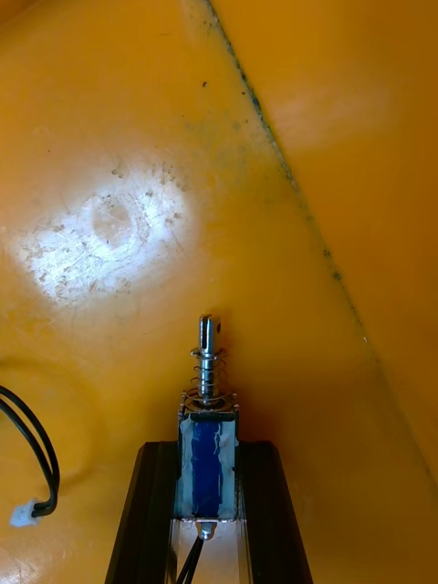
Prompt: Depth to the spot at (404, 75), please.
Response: 8.6 cm.

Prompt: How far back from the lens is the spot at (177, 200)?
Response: 9.5 cm.

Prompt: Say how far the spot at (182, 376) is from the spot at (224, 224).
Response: 4.5 cm.

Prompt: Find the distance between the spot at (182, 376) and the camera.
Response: 10.4 cm.

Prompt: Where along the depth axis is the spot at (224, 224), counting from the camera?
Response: 9.5 cm.

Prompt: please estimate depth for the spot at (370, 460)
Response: 10.5 cm.

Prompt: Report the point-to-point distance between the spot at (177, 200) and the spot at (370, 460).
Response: 9.4 cm.

